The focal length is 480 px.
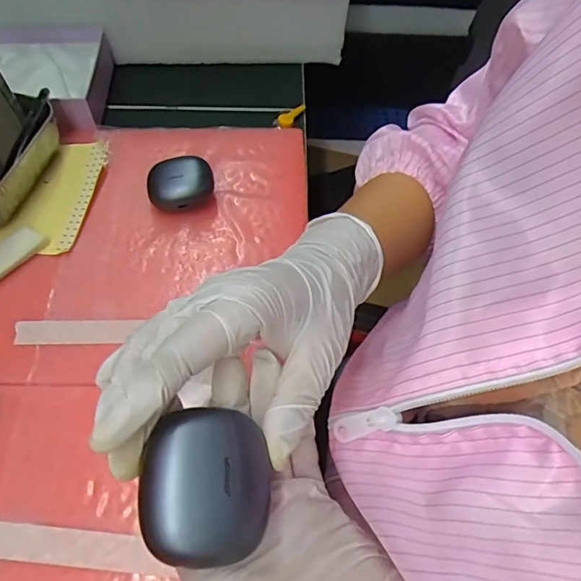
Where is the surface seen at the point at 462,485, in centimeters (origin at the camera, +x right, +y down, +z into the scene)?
(6.5, 7.4, 18.7)

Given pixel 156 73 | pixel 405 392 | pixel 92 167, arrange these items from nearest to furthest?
pixel 405 392
pixel 92 167
pixel 156 73

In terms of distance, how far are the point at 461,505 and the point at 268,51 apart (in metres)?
0.49

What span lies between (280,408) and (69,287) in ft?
0.81

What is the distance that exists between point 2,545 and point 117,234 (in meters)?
0.23

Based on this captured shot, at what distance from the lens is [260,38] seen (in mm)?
508

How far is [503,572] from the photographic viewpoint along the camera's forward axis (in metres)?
0.16

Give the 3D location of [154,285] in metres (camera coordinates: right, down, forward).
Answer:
(-0.109, -0.004, 0.377)

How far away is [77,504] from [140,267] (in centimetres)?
17.7

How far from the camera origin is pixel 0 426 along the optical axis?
318 millimetres

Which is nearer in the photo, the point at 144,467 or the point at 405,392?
the point at 144,467

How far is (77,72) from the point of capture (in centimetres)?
49.6

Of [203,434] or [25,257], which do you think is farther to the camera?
[25,257]

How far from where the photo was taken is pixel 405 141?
327mm

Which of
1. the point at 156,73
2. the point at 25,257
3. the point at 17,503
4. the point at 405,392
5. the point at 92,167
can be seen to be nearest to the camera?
the point at 405,392

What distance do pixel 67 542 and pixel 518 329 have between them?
0.28 metres

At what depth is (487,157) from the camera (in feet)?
0.70

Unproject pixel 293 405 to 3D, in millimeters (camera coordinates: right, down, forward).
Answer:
(1, 49, 205)

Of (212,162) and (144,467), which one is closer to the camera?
(144,467)

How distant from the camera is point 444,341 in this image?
0.664 ft

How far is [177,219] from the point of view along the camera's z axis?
0.41 metres

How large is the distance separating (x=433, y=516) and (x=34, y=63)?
0.54 m

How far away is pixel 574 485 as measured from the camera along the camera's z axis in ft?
0.55
